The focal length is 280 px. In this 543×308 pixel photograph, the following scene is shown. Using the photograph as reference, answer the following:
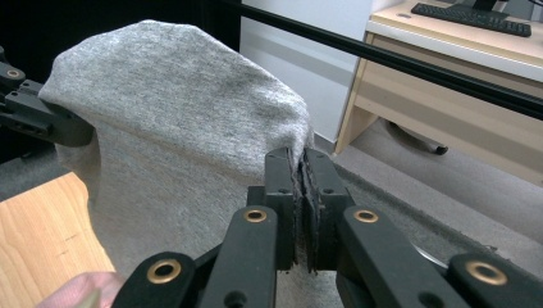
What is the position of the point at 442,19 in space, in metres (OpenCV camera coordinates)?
(0.709, -0.552, 1.140)

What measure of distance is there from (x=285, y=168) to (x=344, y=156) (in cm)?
151.0

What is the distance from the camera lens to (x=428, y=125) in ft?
3.86

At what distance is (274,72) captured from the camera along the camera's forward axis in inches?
62.29

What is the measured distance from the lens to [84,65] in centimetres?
15.2

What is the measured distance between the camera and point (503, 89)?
69.9 cm

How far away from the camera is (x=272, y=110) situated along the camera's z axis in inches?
4.64

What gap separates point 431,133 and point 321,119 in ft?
1.76

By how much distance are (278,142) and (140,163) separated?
9.2cm

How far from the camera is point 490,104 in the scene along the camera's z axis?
1.00 m

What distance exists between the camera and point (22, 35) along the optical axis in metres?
0.90

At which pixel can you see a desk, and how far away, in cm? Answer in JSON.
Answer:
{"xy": [424, 104], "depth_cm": 115.2}

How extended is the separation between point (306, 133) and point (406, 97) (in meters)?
1.23

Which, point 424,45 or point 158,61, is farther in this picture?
point 424,45

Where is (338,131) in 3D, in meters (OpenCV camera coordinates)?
(0.360, -0.118, 1.480)

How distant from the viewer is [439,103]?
1.11m

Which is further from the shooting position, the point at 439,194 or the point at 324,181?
the point at 439,194

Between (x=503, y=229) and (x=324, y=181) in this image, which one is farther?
(x=503, y=229)
